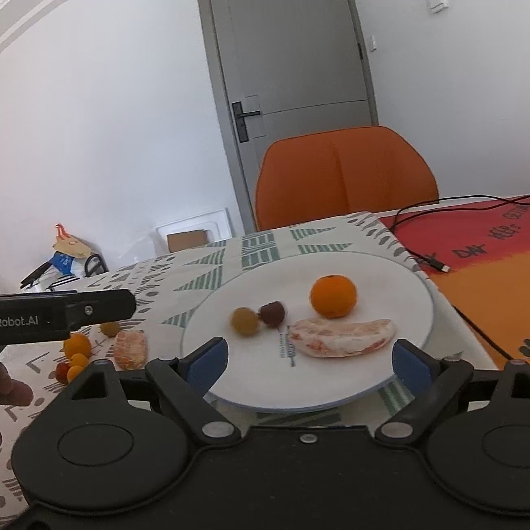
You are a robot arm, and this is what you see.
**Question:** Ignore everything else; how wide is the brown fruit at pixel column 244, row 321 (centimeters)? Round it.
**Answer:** approximately 3cm

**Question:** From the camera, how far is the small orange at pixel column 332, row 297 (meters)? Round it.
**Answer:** approximately 0.27m

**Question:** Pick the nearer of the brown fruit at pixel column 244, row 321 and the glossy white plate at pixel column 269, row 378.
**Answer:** the glossy white plate

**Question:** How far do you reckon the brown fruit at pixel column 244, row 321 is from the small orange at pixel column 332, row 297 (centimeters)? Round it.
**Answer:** approximately 8cm

